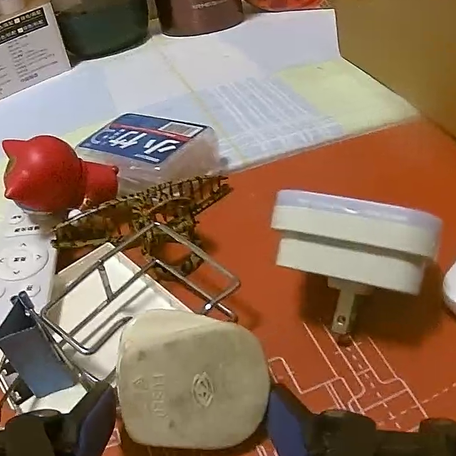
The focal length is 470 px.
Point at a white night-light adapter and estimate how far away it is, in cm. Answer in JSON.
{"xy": [353, 244], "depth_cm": 15.5}
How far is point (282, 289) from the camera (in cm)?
21.3
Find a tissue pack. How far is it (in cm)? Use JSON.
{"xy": [150, 145], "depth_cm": 27.2}
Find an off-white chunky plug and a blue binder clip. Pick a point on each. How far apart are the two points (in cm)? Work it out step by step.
Off-white chunky plug: pixel (194, 375), depth: about 14.0 cm
Blue binder clip: pixel (31, 348), depth: about 17.5 cm
Offset in the image plane: about 6.4 cm
Depth offset = 17.5 - 14.0 = 3.5 cm
Distance = sqrt(offset in the image plane^2 + depth offset^2) = sqrt(6.4^2 + 3.5^2) = 7.3 cm
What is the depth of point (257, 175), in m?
0.283
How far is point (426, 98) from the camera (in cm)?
28.9
